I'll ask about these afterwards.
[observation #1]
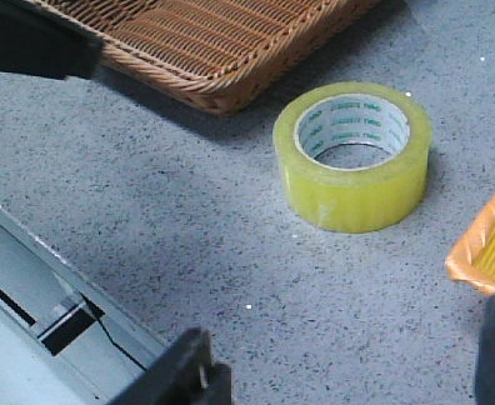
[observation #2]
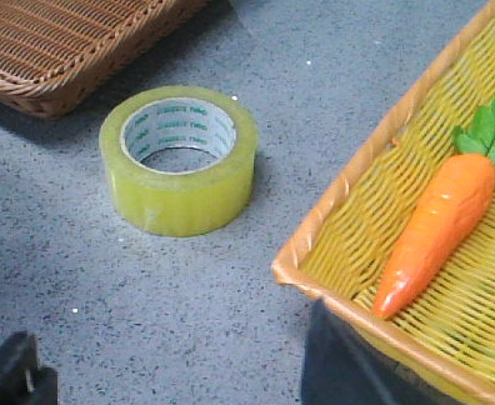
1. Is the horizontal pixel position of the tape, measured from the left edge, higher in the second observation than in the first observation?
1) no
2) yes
1
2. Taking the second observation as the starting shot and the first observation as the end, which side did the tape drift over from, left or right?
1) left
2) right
1
